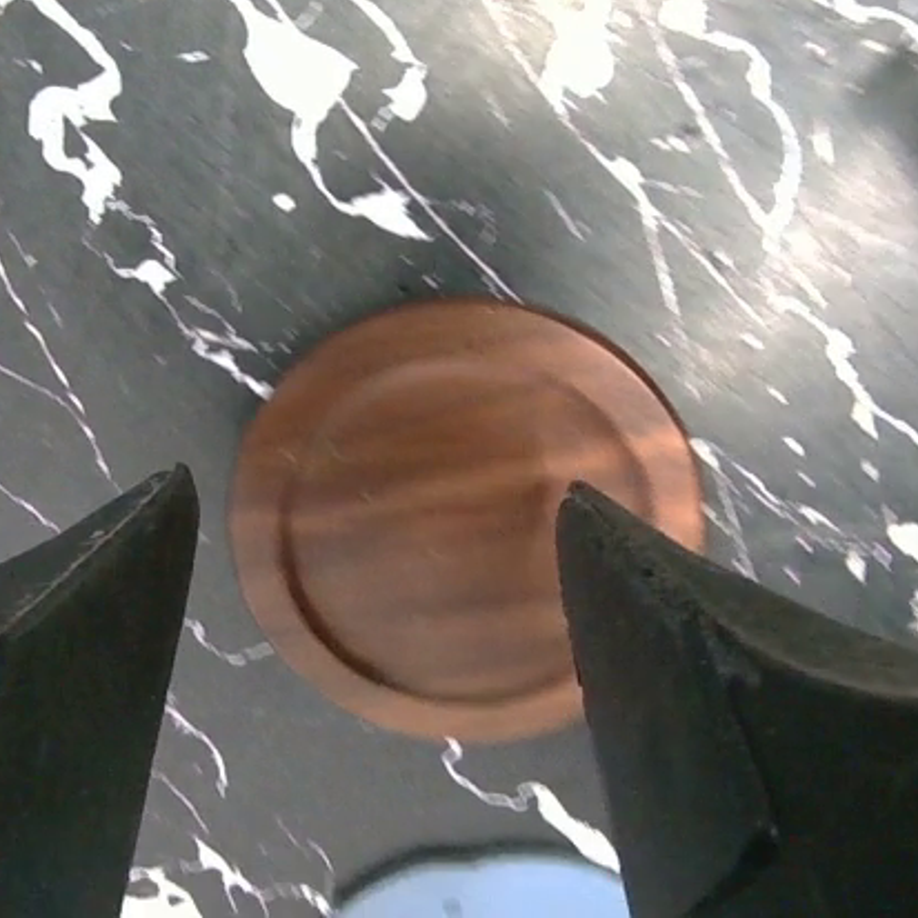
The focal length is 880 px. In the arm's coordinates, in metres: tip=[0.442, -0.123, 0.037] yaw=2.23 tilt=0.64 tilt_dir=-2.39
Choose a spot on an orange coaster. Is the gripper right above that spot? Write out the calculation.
Orange coaster: pixel (410, 463)
Where the gripper would land: (377, 473)
Error right in the image ≈ 0.006 m
Error up in the image ≈ 0.002 m
Image right, in the arm's axes = (cos(yaw), sin(yaw)) = (cos(2.23), sin(2.23)) = (-0.612, 0.790)
Image up, in the arm's axes = (-sin(yaw), cos(yaw)) = (-0.790, -0.612)
Move = error right · image right + error up · image up = 0.006 · (-0.612, 0.790) + 0.002 · (-0.790, -0.612) = (-0.005, 0.004) m
New position = tip + move = (0.442, -0.123) + (-0.005, 0.004) = (0.437, -0.119) m
Length of the move = √((-0.005)² + 0.004²) = 0.006 m
Lined up (within 0.02 m)? 0.006 < 0.02, so yes
